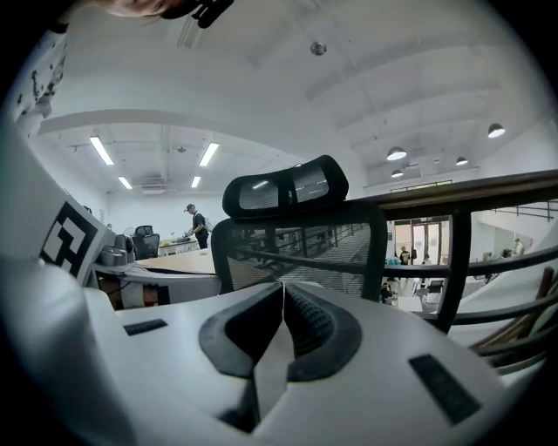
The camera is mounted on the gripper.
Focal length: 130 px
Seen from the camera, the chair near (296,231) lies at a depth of 37cm.
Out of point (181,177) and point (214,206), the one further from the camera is point (214,206).
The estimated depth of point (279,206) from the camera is 39cm.
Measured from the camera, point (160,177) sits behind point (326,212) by 397cm.
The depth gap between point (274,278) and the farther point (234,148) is 350cm.
